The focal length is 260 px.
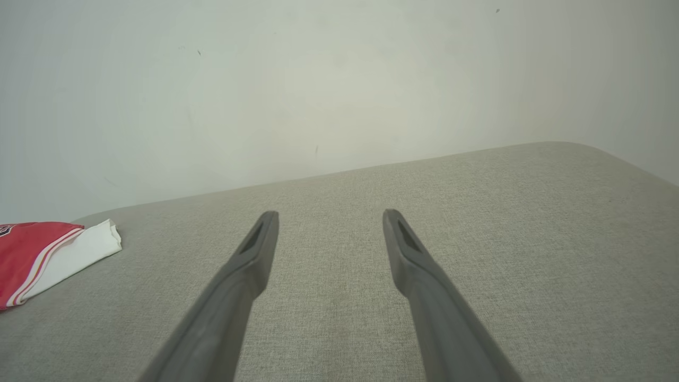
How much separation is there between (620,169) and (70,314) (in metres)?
0.676

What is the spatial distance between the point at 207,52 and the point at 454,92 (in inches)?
20.15

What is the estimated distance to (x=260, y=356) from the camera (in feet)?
0.632

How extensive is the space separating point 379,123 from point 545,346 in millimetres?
490

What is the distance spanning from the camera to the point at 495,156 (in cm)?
40.4

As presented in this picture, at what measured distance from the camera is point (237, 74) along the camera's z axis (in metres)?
0.536

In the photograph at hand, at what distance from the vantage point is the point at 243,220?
1.175 ft

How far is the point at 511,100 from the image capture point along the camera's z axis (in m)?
0.514

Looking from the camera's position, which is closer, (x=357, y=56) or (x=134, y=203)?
(x=357, y=56)

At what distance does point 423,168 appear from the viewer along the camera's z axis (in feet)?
1.329

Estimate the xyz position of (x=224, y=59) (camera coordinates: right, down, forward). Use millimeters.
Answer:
(-242, -315, 523)

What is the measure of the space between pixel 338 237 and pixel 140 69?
0.611 m

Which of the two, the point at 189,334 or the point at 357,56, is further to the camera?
the point at 357,56

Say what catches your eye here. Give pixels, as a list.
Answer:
- garment [48,251]

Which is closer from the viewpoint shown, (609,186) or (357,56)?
(609,186)

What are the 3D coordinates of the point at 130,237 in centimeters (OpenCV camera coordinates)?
(-32.2, 3.9, 38.5)

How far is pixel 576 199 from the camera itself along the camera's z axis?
271 millimetres

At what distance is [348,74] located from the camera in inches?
20.44
